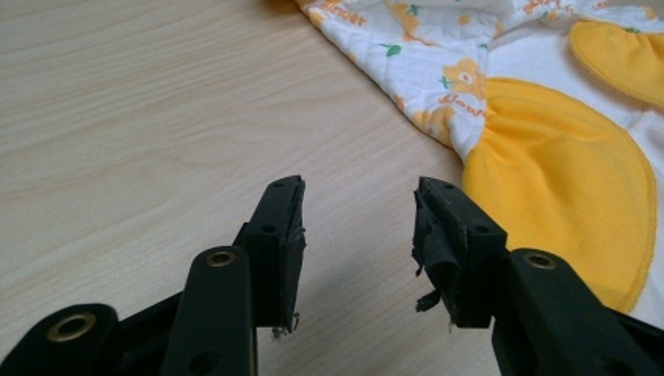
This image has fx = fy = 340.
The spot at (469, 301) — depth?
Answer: I'd say 2.9 in.
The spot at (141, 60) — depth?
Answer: I'd say 7.5 in.
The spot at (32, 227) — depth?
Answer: I'd say 5.3 in.
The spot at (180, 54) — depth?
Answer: I'd say 7.7 in.
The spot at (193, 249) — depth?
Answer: I'd say 5.2 in.
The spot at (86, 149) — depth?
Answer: I'd say 6.1 in.
